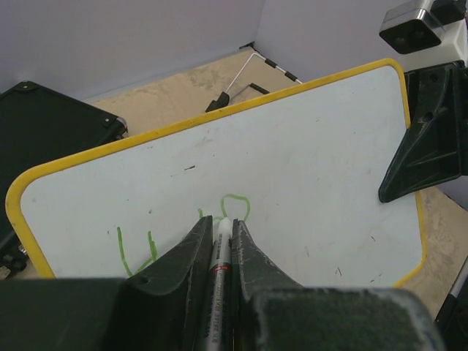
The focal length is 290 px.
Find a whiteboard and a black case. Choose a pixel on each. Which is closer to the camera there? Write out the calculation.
Whiteboard: pixel (308, 153), depth ~ 21.2 cm
Black case: pixel (47, 126), depth ~ 44.7 cm
Comparison: 21.2 < 44.7
Answer: whiteboard
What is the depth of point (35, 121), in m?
0.448
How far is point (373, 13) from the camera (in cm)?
59.8
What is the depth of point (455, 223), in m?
0.574
